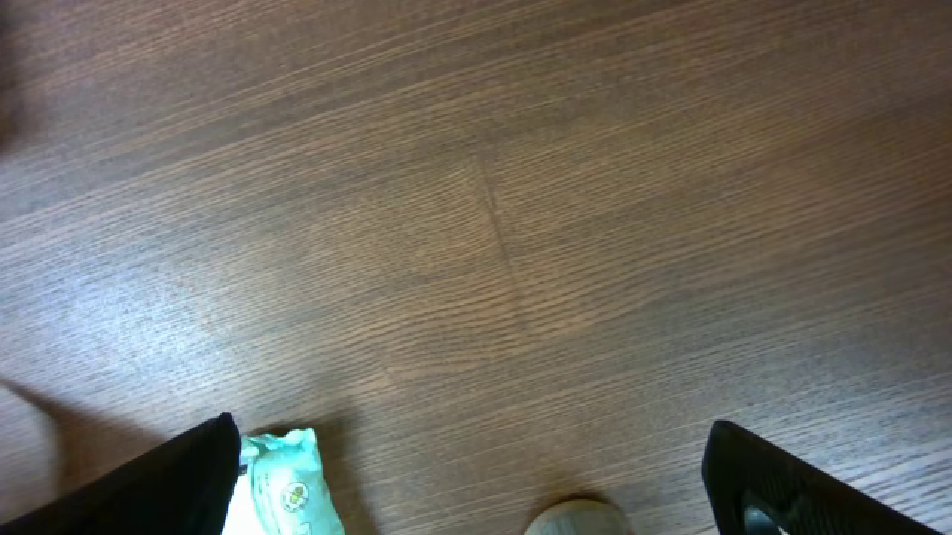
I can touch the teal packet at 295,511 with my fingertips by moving 79 mm to the left, 118 mm down and 77 mm forward.
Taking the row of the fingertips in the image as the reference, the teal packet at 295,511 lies below it.
